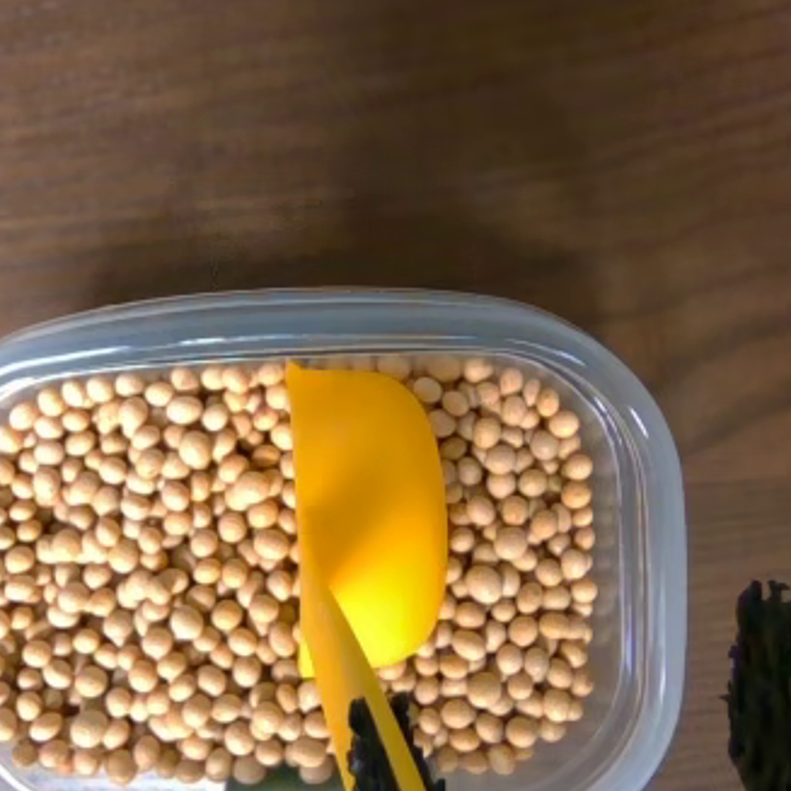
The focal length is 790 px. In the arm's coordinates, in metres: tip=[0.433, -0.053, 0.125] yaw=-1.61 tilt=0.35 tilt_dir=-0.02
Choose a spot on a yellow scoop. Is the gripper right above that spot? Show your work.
Yellow scoop: pixel (366, 453)
Spot straight below the gripper: (317, 588)
Error right in the picture ~ 0.009 m
Error up in the picture ~ 0.023 m
Picture right, in the arm's axes = (cos(yaw), sin(yaw)) = (cos(-1.61), sin(-1.61)) = (-0.039, -0.999)
Picture up, in the arm's axes = (-sin(yaw), cos(yaw)) = (0.999, -0.039)
Move = error right * picture right + error up * picture up = 0.009 * (-0.039, -0.999) + 0.023 * (0.999, -0.039) = (0.023, -0.010) m
Target = tip + move = (0.433, -0.053) + (0.023, -0.010) = (0.456, -0.063) m
Length of the move = sqrt(0.023**2 + (-0.010)**2) = 0.025 m
Lined up (within 0.02 m)? 0.025 >= 0.02, so no
